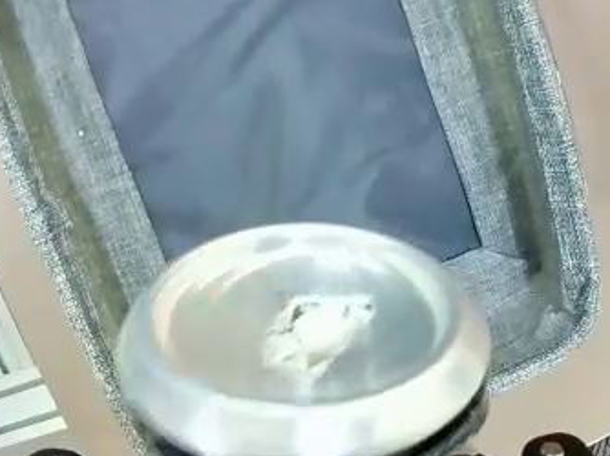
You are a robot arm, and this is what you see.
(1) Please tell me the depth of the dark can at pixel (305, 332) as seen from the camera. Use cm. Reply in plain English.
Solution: Maybe 9.8 cm.
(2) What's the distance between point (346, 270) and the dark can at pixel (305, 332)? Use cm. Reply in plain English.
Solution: Close to 1.4 cm.
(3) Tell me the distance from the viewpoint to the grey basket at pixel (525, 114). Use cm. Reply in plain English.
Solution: It's 28.7 cm away.
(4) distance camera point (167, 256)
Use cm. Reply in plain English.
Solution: Estimated at 33.5 cm.
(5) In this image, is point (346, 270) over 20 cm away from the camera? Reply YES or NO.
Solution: NO
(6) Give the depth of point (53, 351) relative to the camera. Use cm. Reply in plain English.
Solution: Roughly 34.8 cm from the viewpoint.
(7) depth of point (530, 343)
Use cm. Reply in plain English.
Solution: 30.4 cm, roughly.
